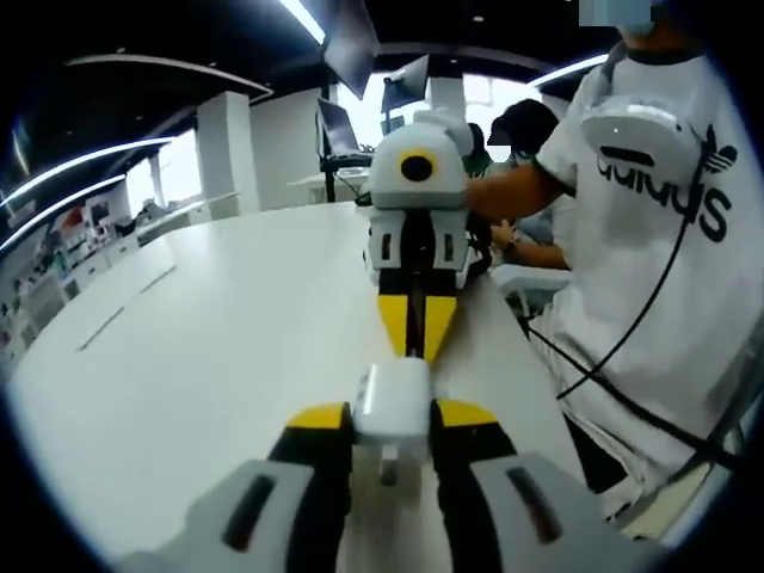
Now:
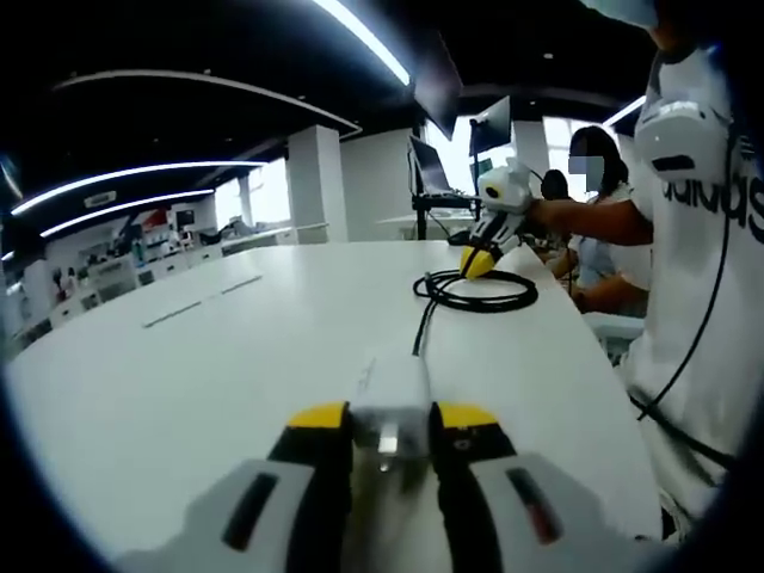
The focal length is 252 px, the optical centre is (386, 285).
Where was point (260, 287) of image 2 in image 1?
[179, 277]
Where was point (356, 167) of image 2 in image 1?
[266, 131]
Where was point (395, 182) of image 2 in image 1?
[306, 143]
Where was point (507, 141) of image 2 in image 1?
[422, 97]
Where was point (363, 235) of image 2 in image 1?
[275, 201]
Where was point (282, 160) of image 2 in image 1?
[191, 132]
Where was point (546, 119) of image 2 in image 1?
[466, 77]
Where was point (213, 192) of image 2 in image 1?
[124, 178]
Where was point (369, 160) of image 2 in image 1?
[279, 122]
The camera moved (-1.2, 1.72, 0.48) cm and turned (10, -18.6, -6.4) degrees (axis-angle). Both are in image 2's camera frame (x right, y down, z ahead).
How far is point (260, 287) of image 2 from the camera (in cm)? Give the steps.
In image 1: (179, 277)
Lens distortion: too large to triangulate
Estimated depth ≈ 44.5 cm
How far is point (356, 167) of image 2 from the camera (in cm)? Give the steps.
In image 1: (266, 131)
Lens distortion: too large to triangulate
Estimated depth ≈ 503.3 cm
